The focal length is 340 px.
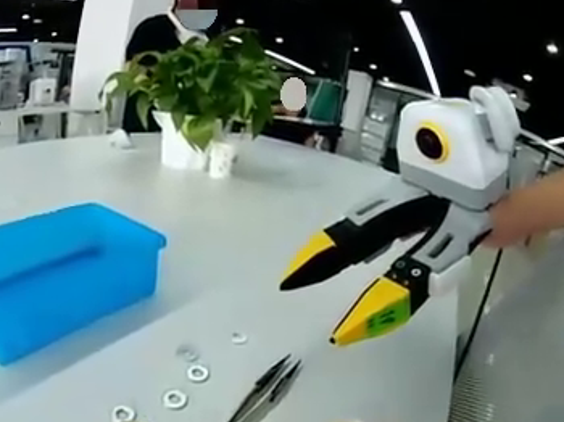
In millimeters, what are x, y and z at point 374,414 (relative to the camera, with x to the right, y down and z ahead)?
(69, 136, 199)

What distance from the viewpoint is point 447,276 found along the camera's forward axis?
7.50 inches

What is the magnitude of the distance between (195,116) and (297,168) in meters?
0.475

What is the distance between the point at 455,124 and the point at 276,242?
305 millimetres

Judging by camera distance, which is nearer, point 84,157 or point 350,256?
point 350,256

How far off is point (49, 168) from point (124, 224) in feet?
1.607

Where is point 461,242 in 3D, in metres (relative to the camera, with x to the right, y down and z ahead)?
(0.116, 0.015, 0.198)

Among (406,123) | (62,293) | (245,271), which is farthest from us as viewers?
(245,271)

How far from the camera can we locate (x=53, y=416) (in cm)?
13.3

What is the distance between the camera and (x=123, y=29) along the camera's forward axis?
256.7cm

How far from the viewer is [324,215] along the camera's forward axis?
0.636 metres

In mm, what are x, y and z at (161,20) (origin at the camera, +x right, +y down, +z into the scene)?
(-509, -918, 1339)

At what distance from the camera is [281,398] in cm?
19.9

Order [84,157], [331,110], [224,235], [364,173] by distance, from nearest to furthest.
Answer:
[224,235]
[84,157]
[364,173]
[331,110]

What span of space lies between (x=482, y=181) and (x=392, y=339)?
17.6 centimetres

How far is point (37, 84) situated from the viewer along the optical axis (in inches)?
101.14

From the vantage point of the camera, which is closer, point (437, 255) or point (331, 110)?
point (437, 255)

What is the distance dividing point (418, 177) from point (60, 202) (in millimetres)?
472

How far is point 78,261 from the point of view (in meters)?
0.290

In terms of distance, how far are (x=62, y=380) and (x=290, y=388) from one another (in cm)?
15.5

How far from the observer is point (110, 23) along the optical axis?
2616mm

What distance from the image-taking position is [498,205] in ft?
0.696

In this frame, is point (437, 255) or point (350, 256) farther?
point (350, 256)
